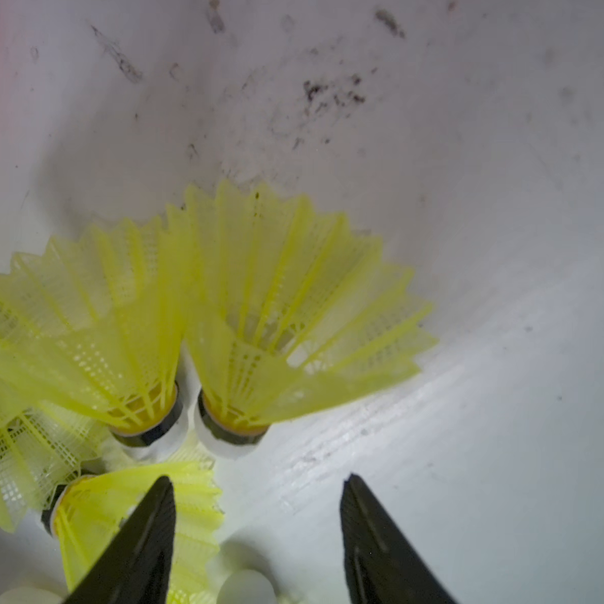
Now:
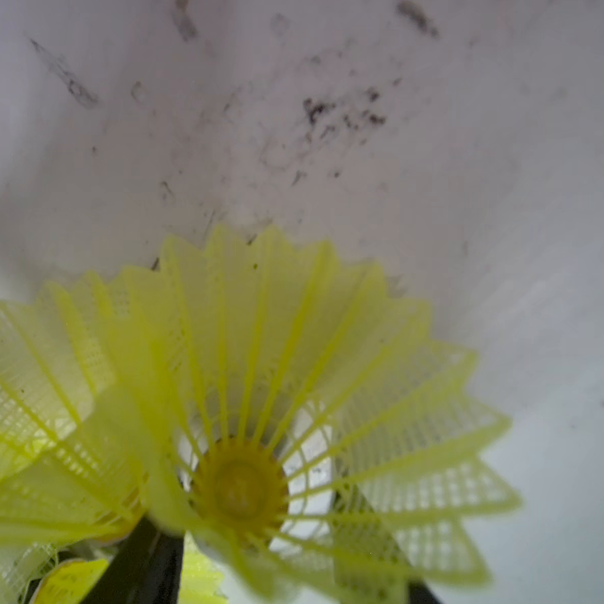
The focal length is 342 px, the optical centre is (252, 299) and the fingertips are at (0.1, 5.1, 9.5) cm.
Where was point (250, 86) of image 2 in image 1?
[263, 70]
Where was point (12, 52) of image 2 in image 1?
[75, 35]
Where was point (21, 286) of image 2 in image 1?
[65, 230]
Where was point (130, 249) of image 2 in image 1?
[158, 200]
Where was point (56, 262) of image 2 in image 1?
[96, 210]
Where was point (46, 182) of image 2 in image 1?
[94, 142]
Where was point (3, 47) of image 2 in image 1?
[68, 31]
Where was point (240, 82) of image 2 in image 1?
[256, 66]
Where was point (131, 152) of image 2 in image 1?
[166, 119]
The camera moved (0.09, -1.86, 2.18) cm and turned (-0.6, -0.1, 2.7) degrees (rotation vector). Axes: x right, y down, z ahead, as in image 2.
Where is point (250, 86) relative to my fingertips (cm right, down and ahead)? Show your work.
In image 1: (263, 70)
Lens distortion: small, but non-square pixels can throw off triangulation
Estimated depth ≈ 7.6 cm
Right of the camera ≈ 0.0 cm
Down from the camera ≈ -4.4 cm
Offset = (right, down, depth) - fingertips = (0.0, -4.4, 7.6) - (0.1, 5.1, 9.5) = (-0.1, -9.5, -1.9) cm
Between the fingers? no
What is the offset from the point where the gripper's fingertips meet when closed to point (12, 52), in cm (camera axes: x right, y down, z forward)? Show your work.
In image 1: (75, 35)
Lens distortion: small
Without the rotation = (75, 35) rotated by (0.6, 0.1, -2.7) degrees = (62, 38)
Shift in x = 62 - 12 = 50 px
Pixels from centre = 62 - 252 = -190 px
Depth = (focal length × move right - pixels from centre × move ahead) / shift = (342 × 0.09 - (-190) × 2.18) / 50 = (30.78 - (-414.2)) / 50 = 444.98 / 50 = 8.9 cm
Right of the camera ≈ -6.3 cm
Down from the camera ≈ -6.0 cm
Offset = (right, down, depth) - fingertips = (-6.3, -6.0, 8.9) - (0.1, 5.1, 9.5) = (-6.4, -11.1, -0.6) cm
Between the fingers? no
